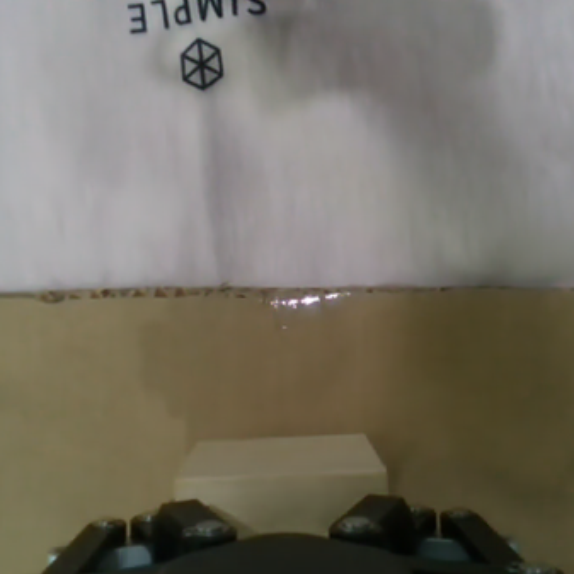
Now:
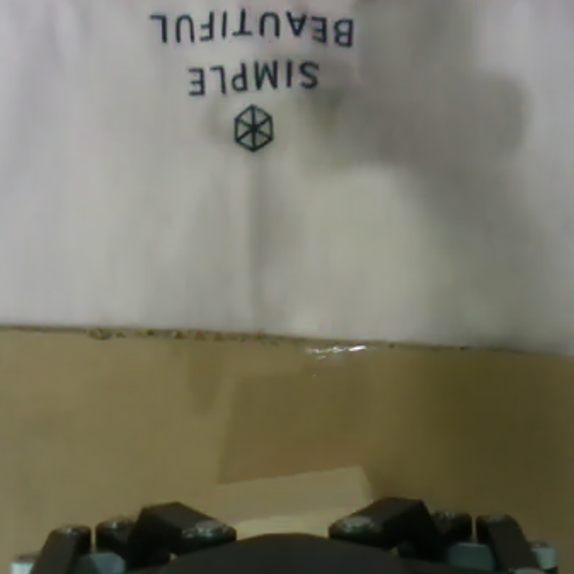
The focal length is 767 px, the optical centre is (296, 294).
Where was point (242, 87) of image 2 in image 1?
[186, 20]
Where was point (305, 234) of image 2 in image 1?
[266, 176]
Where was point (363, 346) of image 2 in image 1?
[339, 293]
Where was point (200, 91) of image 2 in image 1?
[141, 27]
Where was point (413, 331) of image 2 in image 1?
[389, 273]
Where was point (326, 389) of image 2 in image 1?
[299, 342]
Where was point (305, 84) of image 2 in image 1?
[253, 11]
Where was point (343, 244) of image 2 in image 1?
[307, 184]
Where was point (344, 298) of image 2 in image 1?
[313, 243]
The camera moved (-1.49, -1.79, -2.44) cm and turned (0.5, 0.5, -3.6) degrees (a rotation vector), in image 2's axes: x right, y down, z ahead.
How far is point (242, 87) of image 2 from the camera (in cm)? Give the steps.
In image 1: (186, 20)
Lens distortion: small
Corrected for the turn = (186, 20) rotated by (-0.5, -0.5, 3.6) degrees = (197, 21)
Parallax in y = 21 − 87 = -66 px
Pixels from centre = 21 − 294 = -273 px
Depth = (focal length × move down − pixels from centre × move ahead) ÷ parallax = (767 × (-1.79) − (-273) × (-2.44)) ÷ (-66) = (-1372.93 − 666.12) ÷ (-66) = -2039.05 ÷ (-66) = 30.9 cm
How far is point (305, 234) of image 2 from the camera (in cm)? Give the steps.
In image 1: (266, 176)
Lens distortion: small
Corrected for the turn = (266, 176) rotated by (-0.5, -0.5, 3.6) degrees = (267, 181)
Parallax in y = 181 − 234 = -53 px
Pixels from centre = 181 − 294 = -113 px
Depth = (focal length × move down − pixels from centre × move ahead) ÷ parallax = (767 × (-1.79) − (-113) × (-2.44)) ÷ (-53) = (-1372.93 − 275.72) ÷ (-53) = -1648.65 ÷ (-53) = 31.1 cm
